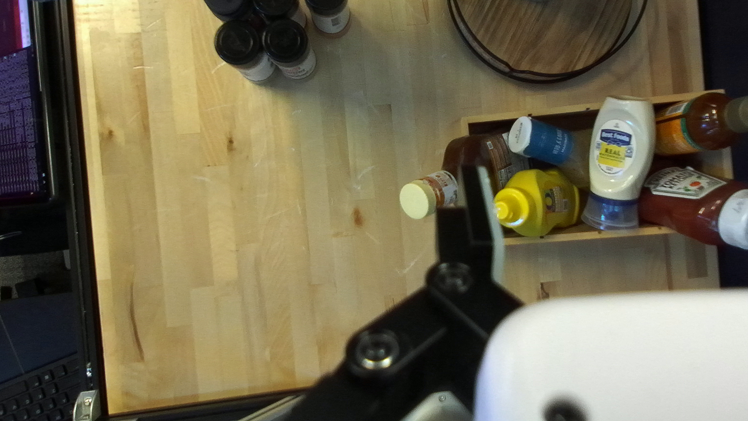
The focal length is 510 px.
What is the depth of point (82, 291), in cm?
58.7
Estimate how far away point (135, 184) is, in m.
0.592
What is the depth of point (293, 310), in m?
0.611
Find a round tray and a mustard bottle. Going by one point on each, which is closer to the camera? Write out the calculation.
Round tray: pixel (546, 39), depth ≈ 61.6 cm
Mustard bottle: pixel (536, 205), depth ≈ 52.2 cm
Depths: 52.2 < 61.6
Closer: mustard bottle
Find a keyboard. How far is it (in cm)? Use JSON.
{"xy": [27, 409], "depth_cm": 74.6}
